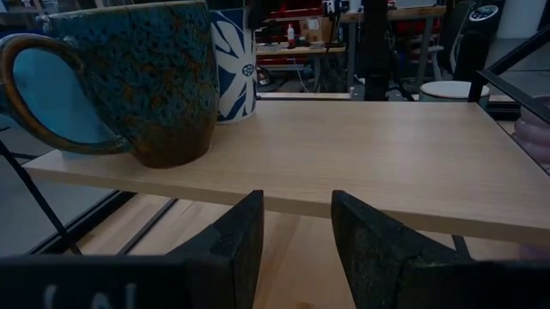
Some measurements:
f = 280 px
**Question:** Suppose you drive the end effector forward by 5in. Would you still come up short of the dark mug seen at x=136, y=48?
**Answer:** No

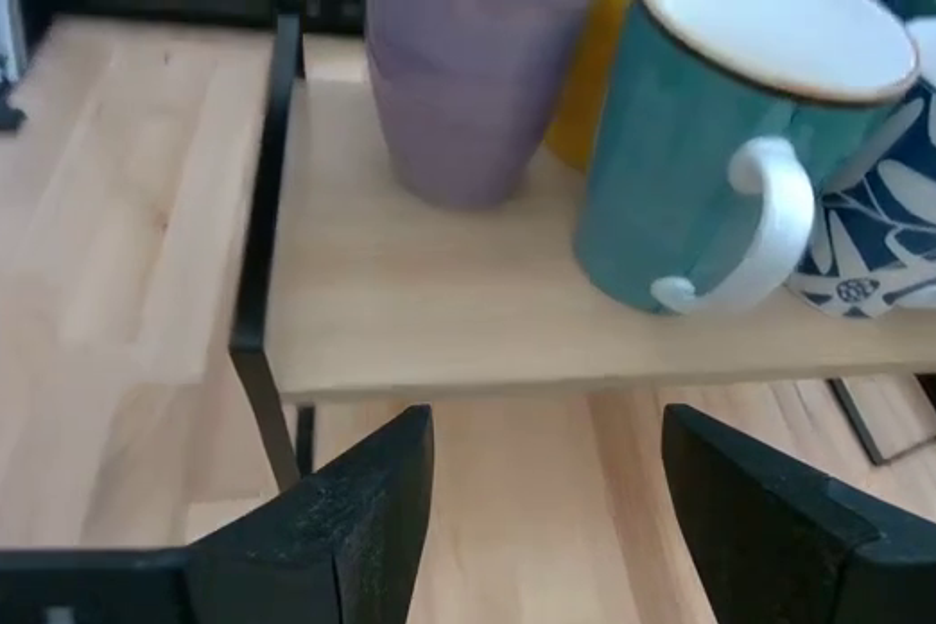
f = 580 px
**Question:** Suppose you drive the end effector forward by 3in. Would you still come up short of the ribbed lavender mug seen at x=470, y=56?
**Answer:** Yes

